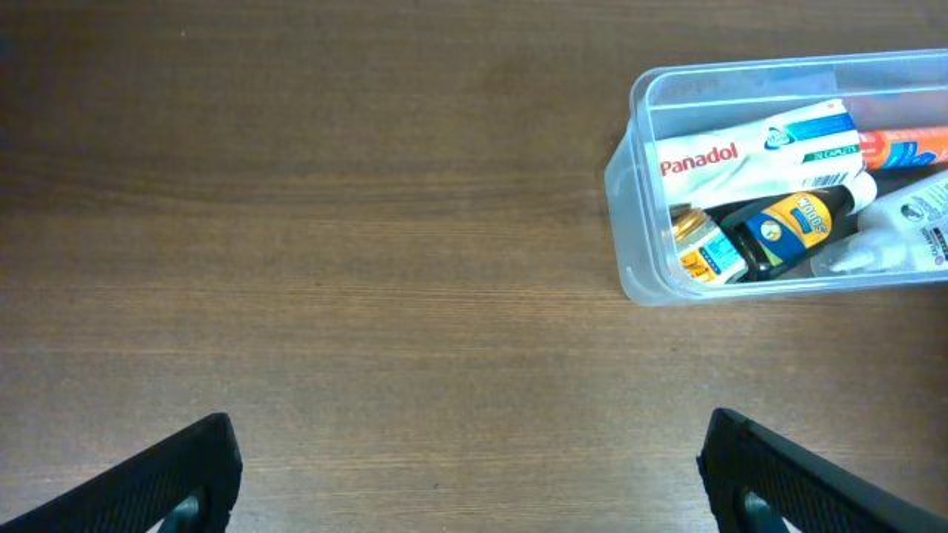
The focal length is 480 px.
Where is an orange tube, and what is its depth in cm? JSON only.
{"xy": [896, 148], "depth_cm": 33.9}
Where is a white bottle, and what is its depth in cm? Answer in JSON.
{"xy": [899, 242], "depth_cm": 32.0}
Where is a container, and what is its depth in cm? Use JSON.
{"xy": [696, 98], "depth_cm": 29.9}
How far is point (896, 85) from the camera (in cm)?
30.2
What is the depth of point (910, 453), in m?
0.323
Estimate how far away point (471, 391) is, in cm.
32.1
